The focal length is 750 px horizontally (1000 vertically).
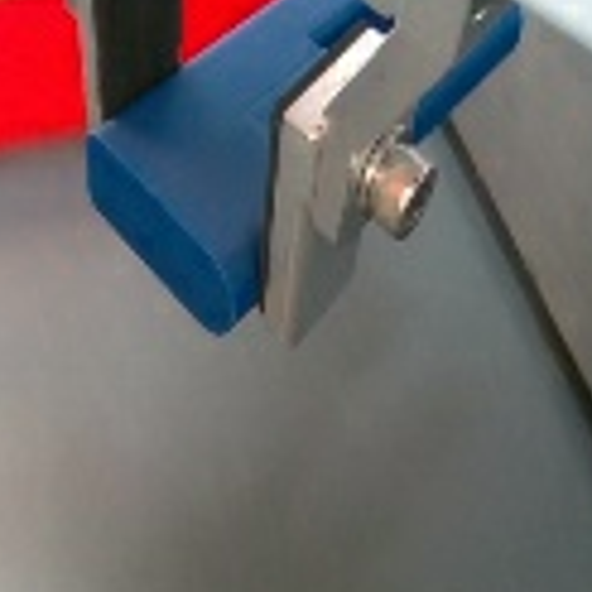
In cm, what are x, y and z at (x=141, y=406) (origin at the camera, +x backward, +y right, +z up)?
(-21.7, -4.5, -2.5)

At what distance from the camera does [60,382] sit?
8.57 inches

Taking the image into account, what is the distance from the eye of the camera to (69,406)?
0.214 metres

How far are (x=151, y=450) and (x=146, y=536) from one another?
0.021 metres

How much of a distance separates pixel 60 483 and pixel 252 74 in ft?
0.336

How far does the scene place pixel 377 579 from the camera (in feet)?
0.651

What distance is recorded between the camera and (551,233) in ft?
0.819

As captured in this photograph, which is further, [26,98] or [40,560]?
[26,98]

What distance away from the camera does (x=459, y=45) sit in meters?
0.099

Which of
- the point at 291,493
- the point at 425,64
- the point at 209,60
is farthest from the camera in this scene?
the point at 291,493

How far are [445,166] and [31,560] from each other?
0.180 meters

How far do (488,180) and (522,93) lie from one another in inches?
0.95

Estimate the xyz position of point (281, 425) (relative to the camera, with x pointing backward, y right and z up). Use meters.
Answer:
(-0.220, -0.005, -0.029)

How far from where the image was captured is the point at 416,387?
23.3 cm

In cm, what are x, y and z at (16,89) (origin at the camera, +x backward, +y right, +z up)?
(-25.5, -9.8, 5.5)

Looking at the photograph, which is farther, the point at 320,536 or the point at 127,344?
the point at 127,344

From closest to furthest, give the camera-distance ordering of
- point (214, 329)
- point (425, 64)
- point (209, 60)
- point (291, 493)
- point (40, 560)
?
point (425, 64)
point (214, 329)
point (209, 60)
point (40, 560)
point (291, 493)

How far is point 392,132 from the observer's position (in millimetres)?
110

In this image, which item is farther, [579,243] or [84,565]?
[579,243]

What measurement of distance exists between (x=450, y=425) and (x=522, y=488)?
0.023m

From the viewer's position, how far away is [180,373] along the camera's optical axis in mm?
225

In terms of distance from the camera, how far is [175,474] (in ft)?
0.679

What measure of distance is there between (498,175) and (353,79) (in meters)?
0.169
